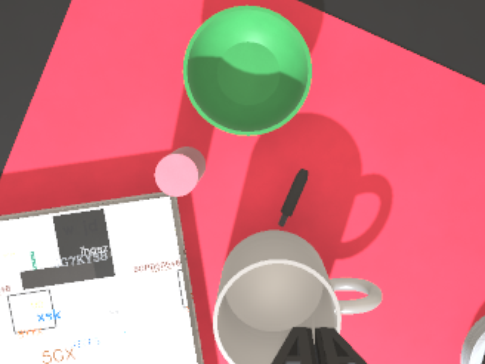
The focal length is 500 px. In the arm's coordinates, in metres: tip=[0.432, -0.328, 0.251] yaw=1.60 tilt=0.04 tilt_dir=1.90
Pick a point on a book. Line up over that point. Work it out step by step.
Book: at (96, 342)
Spot straight below the gripper: (273, 169)
Gap right in the picture ≈ -0.138 m
Gap up in the picture ≈ -0.135 m
Picture right, in the arm's axes = (cos(yaw), sin(yaw)) = (cos(1.60), sin(1.60)) = (-0.029, 1.000)
Picture up, in the arm's axes = (-sin(yaw), cos(yaw)) = (-1.000, -0.029)
Move = gap right × picture right + gap up × picture up = -0.138 × (-0.029, 1.000) + (-0.135) × (-1.000, -0.029) = (0.139, -0.134) m
Target = tip + move = (0.432, -0.328) + (0.139, -0.134) = (0.571, -0.462) m
Distance to move = √(0.139² + (-0.134)²) = 0.193 m
Lined up before the move (within 0.02 m)? 0.193 ≥ 0.02, so no
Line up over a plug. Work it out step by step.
Plug: at (293, 196)
Spot straight below the gripper: (273, 169)
Gap right in the picture ≈ 0.016 m
Gap up in the picture ≈ -0.019 m
Picture right, in the arm's axes = (cos(yaw), sin(yaw)) = (cos(1.60), sin(1.60)) = (-0.029, 1.000)
Picture up, in the arm's axes = (-sin(yaw), cos(yaw)) = (-1.000, -0.029)
Move = gap right × picture right + gap up × picture up = 0.016 × (-0.029, 1.000) + (-0.019) × (-1.000, -0.029) = (0.019, 0.017) m
Target = tip + move = (0.432, -0.328) + (0.019, 0.017) = (0.451, -0.311) m
Distance to move = √(0.019² + 0.017²) = 0.025 m
Lined up before the move (within 0.02 m)? 0.025 ≥ 0.02, so no
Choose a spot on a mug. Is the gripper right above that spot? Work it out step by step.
Mug: at (277, 299)
Spot straight below the gripper: (273, 169)
Gap right in the picture ≈ 0.005 m
Gap up in the picture ≈ -0.109 m
Picture right, in the arm's axes = (cos(yaw), sin(yaw)) = (cos(1.60), sin(1.60)) = (-0.029, 1.000)
Picture up, in the arm's axes = (-sin(yaw), cos(yaw)) = (-1.000, -0.029)
Move = gap right × picture right + gap up × picture up = 0.005 × (-0.029, 1.000) + (-0.109) × (-1.000, -0.029) = (0.109, 0.008) m
Target = tip + move = (0.432, -0.328) + (0.109, 0.008) = (0.541, -0.320) m
Distance to move = √(0.109² + 0.008²) = 0.109 m
Lined up (within 0.02 m)? 0.109 ≥ 0.02, so no
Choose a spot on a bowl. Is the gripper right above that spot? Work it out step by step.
Bowl: at (247, 70)
Spot straight below the gripper: (273, 169)
Gap right in the picture ≈ -0.023 m
Gap up in the picture ≈ 0.082 m
Picture right, in the arm's axes = (cos(yaw), sin(yaw)) = (cos(1.60), sin(1.60)) = (-0.029, 1.000)
Picture up, in the arm's axes = (-sin(yaw), cos(yaw)) = (-1.000, -0.029)
Move = gap right × picture right + gap up × picture up = -0.023 × (-0.029, 1.000) + 0.082 × (-1.000, -0.029) = (-0.081, -0.025) m
Target = tip + move = (0.432, -0.328) + (-0.081, -0.025) = (0.351, -0.353) m
Distance to move = √((-0.081)² + (-0.025)²) = 0.085 m
Lined up (within 0.02 m)? 0.085 ≥ 0.02, so no
